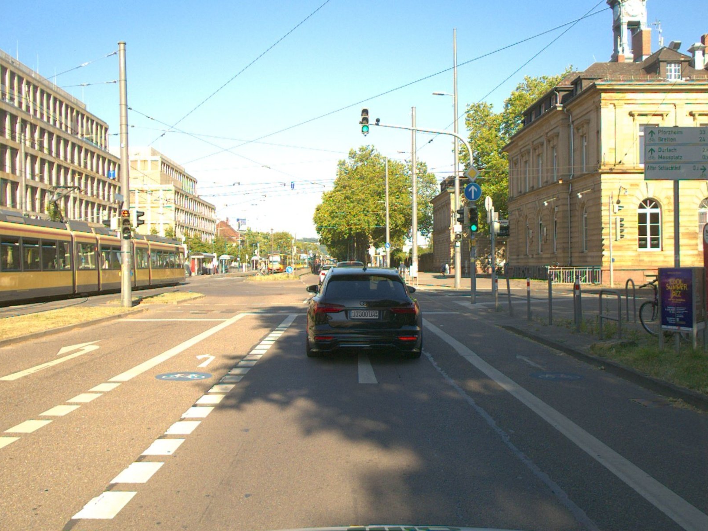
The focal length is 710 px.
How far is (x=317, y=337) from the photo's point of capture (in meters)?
10.6

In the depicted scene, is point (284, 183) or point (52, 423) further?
point (284, 183)

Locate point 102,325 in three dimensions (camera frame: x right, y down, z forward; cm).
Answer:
(-609, 139, 1743)

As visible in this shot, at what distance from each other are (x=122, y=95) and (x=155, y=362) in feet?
52.3

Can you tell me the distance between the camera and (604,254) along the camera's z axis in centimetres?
3854

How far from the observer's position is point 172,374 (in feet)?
32.1

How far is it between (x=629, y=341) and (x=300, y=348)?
556 centimetres

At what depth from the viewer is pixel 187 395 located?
27.1ft

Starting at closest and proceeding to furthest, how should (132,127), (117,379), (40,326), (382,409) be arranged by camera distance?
(382,409) < (117,379) < (40,326) < (132,127)

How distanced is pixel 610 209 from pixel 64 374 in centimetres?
3195

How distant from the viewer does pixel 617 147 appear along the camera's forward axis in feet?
125

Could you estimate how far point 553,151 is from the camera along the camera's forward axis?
152ft

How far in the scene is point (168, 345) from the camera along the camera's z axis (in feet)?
42.8

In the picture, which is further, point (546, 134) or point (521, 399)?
point (546, 134)

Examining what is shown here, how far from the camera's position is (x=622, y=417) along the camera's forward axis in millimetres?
7132

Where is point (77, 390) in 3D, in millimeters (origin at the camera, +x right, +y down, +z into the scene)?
(-3280, 1418, 8552)

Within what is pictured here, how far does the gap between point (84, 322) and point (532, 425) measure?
12.8 m

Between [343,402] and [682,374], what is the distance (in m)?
4.15

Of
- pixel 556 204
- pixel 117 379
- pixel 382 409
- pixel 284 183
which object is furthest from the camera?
pixel 556 204

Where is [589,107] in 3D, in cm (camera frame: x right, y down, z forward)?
(1335, -855, 4024)

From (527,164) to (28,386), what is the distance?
47849 mm

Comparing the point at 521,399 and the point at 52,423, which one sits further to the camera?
the point at 521,399

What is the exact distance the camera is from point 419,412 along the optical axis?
24.4ft
